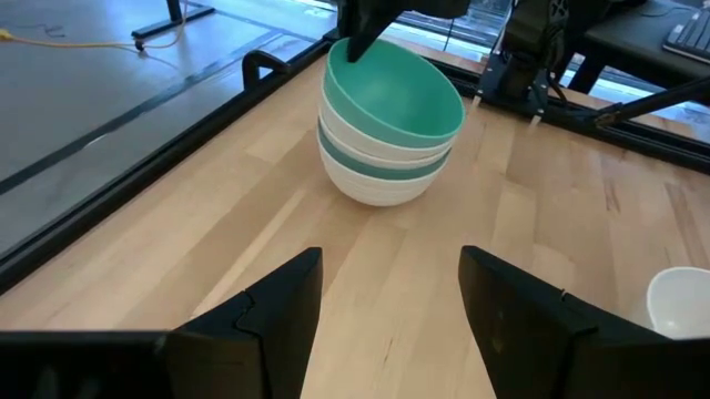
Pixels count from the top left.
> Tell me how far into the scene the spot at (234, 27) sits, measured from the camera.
2.927 metres
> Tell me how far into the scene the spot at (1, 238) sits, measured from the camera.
1.336 metres
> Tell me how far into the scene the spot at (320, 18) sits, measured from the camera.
3.326 metres
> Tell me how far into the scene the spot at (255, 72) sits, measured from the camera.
0.617 metres
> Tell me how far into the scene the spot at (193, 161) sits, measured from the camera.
0.443 metres
